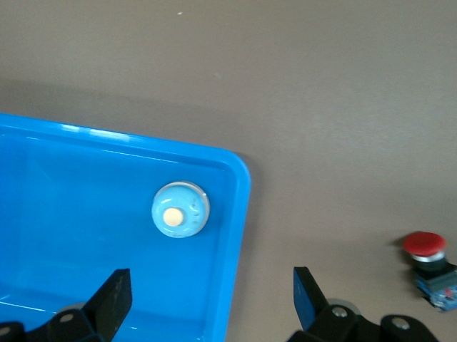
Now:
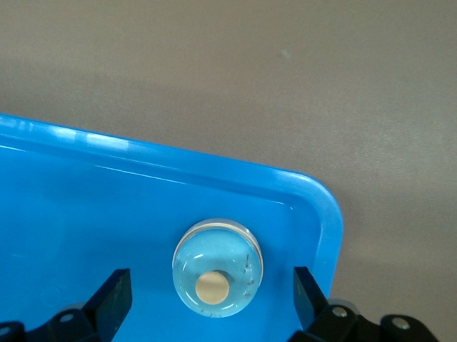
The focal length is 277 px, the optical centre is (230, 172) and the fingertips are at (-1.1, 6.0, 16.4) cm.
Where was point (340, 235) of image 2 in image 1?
[249, 186]
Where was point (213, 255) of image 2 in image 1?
[173, 200]
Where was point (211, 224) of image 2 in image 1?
[174, 184]
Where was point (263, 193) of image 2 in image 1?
[205, 163]
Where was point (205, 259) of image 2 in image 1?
[169, 202]
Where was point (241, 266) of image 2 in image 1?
[190, 205]
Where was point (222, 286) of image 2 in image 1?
[178, 216]
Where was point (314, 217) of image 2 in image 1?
[234, 176]
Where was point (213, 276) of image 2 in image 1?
[173, 210]
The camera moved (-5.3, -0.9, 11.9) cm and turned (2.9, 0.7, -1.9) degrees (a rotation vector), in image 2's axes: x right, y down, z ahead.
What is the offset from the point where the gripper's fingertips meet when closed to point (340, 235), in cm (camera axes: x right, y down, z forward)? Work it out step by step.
Same point in image 1: (249, 186)
Lens distortion: small
Without the rotation = (249, 186) rotated by (-2.9, -0.7, 1.9) degrees = (245, 201)
Shift in x = 245 - 340 = -95 px
Pixels from centre = 245 - 230 = 15 px
Depth = (focal length × move right - pixels from centre × move ahead) / shift = (277 × (-5.3) - 15 × 11.9) / (-95) = (-1468.1 - 178.5) / (-95) = -1646.6 / (-95) = 17.3 cm
Right of the camera = (x - centre x) × depth / focal length = (340 - 230) × 17.3 / 277 = 6.9 cm
Down from the camera = (y - centre y) × depth / focal length = (235 - 172) × 17.3 / 277 = 3.9 cm
From the fingertips = (right, down, depth) - fingertips = (6.9, 3.9, 17.3) - (-1.1, 6.0, 16.4) = (8.0, -2.1, 0.9) cm
Between the fingers? no
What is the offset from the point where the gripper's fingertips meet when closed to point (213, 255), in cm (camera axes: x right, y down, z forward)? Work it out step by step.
Same point in image 1: (173, 200)
Lens distortion: small
Without the rotation = (173, 200) rotated by (-2.9, -0.7, 1.9) degrees = (168, 212)
Shift in x = 168 - 213 = -45 px
Pixels from centre = 168 - 230 = -62 px
Depth = (focal length × move right - pixels from centre × move ahead) / shift = (277 × (-5.3) - (-62) × 11.9) / (-45) = (-1468.1 - (-737.8)) / (-45) = -730.3 / (-45) = 16.2 cm
Right of the camera = (x - centre x) × depth / focal length = (213 - 230) × 16.2 / 277 = -1.0 cm
Down from the camera = (y - centre y) × depth / focal length = (255 - 172) × 16.2 / 277 = 4.9 cm
From the fingertips = (right, down, depth) - fingertips = (-1.0, 4.9, 16.2) - (-1.1, 6.0, 16.4) = (0.1, -1.1, -0.2) cm
Between the fingers? maybe
